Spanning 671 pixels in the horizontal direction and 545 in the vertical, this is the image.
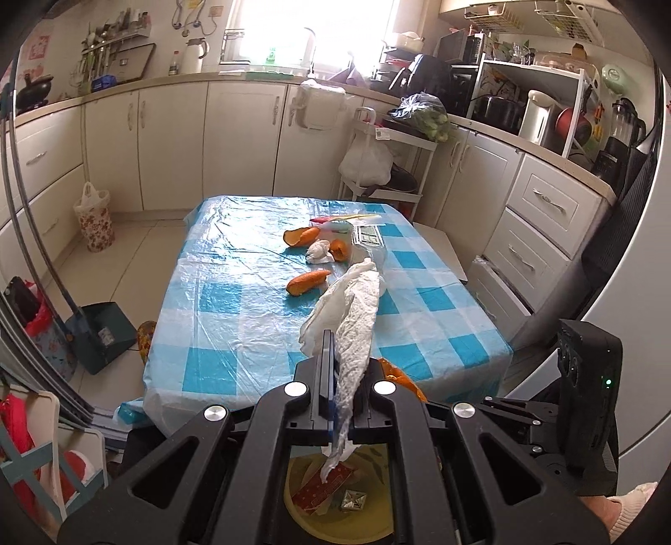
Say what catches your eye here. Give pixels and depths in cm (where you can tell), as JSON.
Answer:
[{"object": "wadded white tissue", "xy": [317, 251], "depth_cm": 42.5}, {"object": "yellow-lined bin", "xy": [377, 524]}, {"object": "crumpled white paper towel", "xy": [352, 310], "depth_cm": 11.5}]

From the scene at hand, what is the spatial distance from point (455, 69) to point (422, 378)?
162.3cm

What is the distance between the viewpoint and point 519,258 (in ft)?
2.36

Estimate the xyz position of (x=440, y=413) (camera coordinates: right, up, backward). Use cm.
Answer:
(3.7, -4.8, -7.3)

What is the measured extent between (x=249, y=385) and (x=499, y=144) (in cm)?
106.8

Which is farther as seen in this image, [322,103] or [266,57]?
[266,57]

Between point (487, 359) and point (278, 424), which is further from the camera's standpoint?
point (487, 359)

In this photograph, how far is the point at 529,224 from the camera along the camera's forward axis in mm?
672

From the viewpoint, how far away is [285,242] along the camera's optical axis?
0.43 m

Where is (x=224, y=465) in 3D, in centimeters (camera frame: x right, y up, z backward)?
(-2.9, -5.2, -5.0)

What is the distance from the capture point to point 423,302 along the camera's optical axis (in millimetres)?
392

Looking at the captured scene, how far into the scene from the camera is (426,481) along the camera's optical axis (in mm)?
39

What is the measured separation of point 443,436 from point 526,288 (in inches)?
34.61

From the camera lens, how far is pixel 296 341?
28.8cm

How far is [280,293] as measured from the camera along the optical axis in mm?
348

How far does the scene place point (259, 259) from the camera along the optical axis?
39.8cm

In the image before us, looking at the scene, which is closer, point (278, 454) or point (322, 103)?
point (278, 454)

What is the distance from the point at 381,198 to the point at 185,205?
3.259ft
